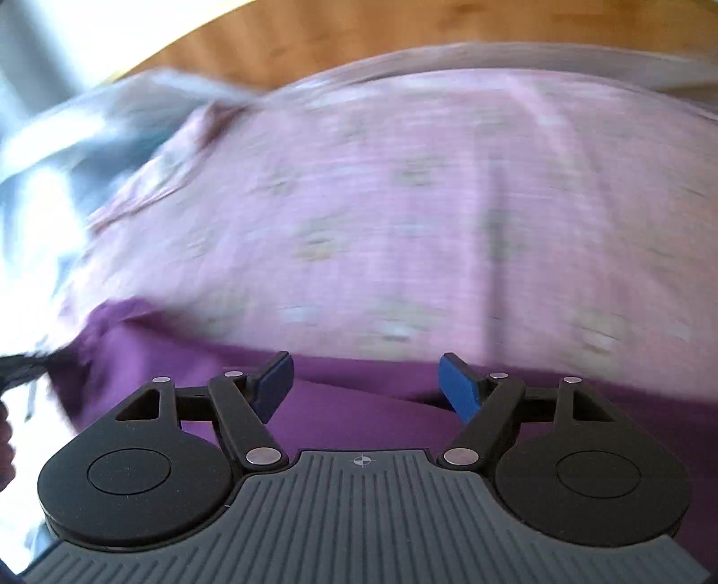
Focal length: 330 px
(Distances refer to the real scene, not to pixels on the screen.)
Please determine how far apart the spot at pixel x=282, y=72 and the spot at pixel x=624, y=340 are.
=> ~55.9 cm.
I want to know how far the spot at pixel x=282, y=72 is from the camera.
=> ~44.5 cm.
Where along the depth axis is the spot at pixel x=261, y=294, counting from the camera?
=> ~30.7 cm.
